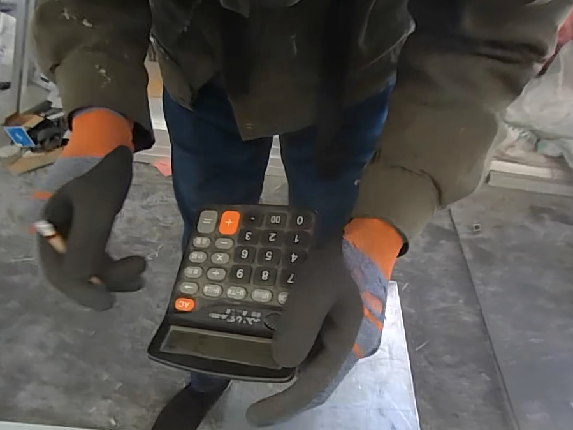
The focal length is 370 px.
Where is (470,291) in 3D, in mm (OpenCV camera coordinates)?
(586, 245, 1200)

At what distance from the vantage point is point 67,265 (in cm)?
27.1

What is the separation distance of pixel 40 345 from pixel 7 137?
4.585 ft

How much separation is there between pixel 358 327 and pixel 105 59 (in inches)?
12.06

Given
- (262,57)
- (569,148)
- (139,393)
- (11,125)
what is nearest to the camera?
(262,57)

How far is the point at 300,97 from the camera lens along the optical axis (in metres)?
0.469

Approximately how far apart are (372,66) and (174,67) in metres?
0.268

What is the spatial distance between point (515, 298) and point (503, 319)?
9.1cm

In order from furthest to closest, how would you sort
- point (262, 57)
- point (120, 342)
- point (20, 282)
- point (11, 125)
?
point (11, 125), point (20, 282), point (120, 342), point (262, 57)

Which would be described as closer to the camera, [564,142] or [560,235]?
[560,235]

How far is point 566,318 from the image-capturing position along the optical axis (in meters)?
1.100

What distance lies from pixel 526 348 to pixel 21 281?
160.9 centimetres

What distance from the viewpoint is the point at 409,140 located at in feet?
1.031

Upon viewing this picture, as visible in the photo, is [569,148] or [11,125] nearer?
[569,148]

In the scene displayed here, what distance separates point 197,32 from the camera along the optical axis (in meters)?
0.460

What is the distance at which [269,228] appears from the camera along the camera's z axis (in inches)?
12.58

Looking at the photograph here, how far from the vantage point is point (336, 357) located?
0.247 m

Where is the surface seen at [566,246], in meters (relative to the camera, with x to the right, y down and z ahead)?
(1.050, 0.118, 1.422)

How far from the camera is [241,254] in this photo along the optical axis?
1.024ft

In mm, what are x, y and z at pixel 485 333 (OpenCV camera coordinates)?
(574, 343, 1087)

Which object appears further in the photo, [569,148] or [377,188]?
[569,148]

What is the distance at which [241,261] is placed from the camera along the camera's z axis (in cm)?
31.0

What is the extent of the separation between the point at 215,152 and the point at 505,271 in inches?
44.93
